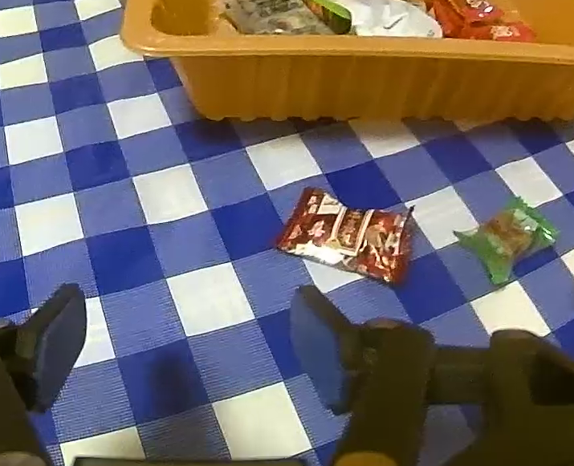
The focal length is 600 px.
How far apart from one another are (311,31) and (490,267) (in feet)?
0.505

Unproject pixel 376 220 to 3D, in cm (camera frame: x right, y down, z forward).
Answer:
(3.7, -0.5, 24.7)

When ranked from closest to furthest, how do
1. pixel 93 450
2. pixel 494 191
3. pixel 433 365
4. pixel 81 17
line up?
pixel 433 365 < pixel 93 450 < pixel 494 191 < pixel 81 17

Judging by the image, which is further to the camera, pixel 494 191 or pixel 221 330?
pixel 494 191

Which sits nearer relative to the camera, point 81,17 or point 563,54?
point 563,54

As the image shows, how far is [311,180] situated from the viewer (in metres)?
0.274

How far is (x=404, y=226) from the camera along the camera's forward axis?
244 millimetres

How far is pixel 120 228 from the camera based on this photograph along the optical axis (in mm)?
250

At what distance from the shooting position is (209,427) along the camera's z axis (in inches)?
8.03

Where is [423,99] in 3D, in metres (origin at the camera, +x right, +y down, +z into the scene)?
(0.068, -0.064, 0.285)

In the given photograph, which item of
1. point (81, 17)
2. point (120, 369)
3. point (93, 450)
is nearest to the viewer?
point (93, 450)

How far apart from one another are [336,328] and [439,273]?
15.0 cm

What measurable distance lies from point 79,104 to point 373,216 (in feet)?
0.532

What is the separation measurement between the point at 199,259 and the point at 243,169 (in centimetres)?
5.3

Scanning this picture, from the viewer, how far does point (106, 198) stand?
0.259 m

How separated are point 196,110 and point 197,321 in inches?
4.63

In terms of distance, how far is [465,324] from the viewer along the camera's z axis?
0.235 m

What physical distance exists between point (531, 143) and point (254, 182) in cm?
15.2

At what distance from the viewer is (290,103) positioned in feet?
0.922

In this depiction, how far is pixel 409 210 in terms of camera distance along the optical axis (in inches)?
10.52

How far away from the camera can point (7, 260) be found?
0.233m

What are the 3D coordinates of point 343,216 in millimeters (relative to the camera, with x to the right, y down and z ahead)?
(24, -7, 252)
